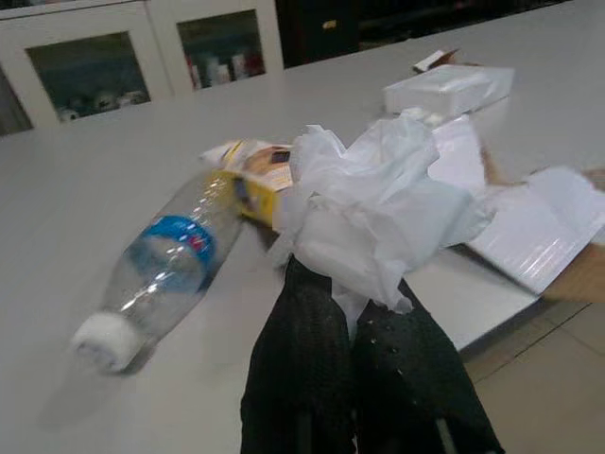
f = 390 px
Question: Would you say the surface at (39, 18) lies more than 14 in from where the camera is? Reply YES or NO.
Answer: YES

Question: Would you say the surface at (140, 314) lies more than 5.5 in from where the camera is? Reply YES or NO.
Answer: YES

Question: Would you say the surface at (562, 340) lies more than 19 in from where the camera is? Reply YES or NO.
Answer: YES

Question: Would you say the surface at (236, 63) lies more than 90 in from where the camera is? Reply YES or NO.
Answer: NO

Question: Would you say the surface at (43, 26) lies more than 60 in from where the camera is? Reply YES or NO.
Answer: NO

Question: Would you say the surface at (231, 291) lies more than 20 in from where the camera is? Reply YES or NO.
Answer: NO

